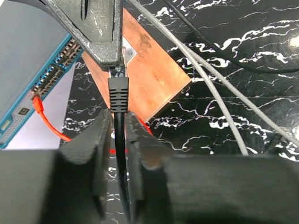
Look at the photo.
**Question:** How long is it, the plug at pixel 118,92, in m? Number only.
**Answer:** 0.02

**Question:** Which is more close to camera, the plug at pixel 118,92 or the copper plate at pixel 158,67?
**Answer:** plug

